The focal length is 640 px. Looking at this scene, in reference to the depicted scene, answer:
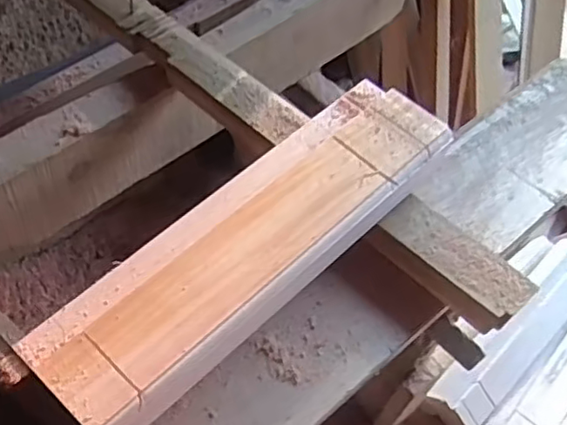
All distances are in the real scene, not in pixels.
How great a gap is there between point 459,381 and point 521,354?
153 millimetres

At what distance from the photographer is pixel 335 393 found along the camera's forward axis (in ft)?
1.89

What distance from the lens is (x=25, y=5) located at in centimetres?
95.5

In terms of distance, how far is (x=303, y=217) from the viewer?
0.57 metres

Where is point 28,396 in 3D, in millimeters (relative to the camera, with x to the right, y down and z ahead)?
(-181, 130, 419)

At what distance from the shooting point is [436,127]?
2.133 feet

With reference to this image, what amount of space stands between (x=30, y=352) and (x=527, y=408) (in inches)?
41.92

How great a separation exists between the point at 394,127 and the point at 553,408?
872mm

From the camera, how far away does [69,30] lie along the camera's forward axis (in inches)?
41.10

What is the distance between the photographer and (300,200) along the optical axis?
0.58 meters

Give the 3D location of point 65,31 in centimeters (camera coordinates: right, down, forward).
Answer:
(-35.8, -29.1, 104.3)

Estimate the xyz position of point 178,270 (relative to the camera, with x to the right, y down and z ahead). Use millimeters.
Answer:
(-89, 49, 523)

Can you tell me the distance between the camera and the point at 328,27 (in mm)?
963

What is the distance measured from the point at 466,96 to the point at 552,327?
0.51 meters

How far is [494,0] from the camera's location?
4.069ft

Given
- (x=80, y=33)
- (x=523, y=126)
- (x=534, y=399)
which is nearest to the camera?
(x=523, y=126)

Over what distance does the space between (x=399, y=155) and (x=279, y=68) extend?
1.143ft

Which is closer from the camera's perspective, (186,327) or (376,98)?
(186,327)

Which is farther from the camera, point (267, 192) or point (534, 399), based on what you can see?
point (534, 399)

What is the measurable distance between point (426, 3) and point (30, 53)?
0.73 meters

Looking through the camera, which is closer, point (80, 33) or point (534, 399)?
point (80, 33)

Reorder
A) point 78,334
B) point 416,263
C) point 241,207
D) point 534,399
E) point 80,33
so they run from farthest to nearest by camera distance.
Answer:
point 534,399, point 80,33, point 416,263, point 241,207, point 78,334

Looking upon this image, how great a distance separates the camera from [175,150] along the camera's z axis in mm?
859
